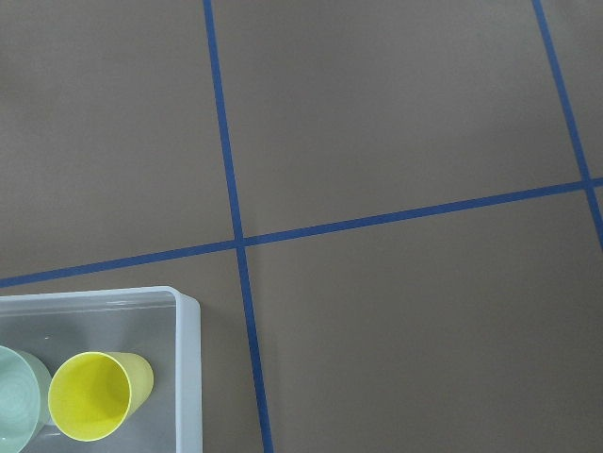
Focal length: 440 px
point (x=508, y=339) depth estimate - 0.468 m
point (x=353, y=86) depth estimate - 0.524 m
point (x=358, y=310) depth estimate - 0.478 m
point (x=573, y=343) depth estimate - 0.465 m
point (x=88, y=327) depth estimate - 0.485 m
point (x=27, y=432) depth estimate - 0.468 m
